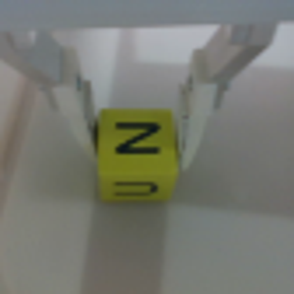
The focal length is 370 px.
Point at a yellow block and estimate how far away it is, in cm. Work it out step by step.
Pixel: (138, 159)
Edge pixels: (99, 154), (176, 154)
Apparent size = 176 - 99 = 77 px
Actual size ~ 3.5 cm
Depth = focal length * actual size / apparent size = 370 * 3.5 / 77 = 16.8 cm
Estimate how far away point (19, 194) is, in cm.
18.7
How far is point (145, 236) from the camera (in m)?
0.180
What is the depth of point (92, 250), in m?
0.176
